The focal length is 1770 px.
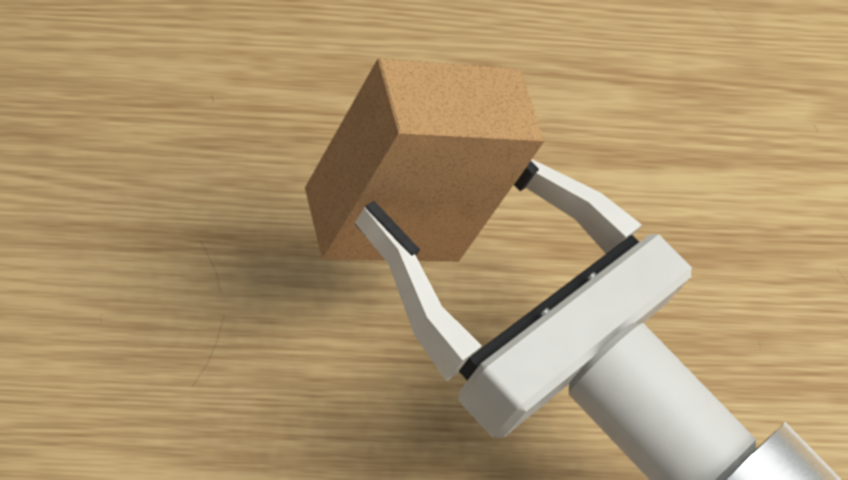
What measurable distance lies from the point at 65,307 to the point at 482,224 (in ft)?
0.695

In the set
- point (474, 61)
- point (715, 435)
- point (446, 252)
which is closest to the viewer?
point (715, 435)

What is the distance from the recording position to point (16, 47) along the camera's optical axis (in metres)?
0.932

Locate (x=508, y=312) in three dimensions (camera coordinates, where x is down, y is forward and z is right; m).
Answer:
(0.036, 0.867, 0.041)

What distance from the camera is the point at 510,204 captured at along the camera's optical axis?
0.902 m

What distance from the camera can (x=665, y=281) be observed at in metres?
0.767

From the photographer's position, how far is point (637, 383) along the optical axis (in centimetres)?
72.3

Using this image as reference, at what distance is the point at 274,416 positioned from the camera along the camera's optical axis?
2.710 feet

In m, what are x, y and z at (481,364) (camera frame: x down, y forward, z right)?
(0.050, 0.705, 0.023)

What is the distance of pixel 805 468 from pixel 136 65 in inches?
16.54

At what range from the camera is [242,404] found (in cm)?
82.8

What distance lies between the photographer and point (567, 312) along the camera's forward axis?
0.735 metres

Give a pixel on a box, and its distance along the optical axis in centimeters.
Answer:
(424,157), 73.0 centimeters

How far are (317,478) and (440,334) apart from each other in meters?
0.135

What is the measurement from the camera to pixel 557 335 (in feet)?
2.380

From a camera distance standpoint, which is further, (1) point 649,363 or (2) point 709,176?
(2) point 709,176

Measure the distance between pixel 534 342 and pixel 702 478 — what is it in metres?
0.087

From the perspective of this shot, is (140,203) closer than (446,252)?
No
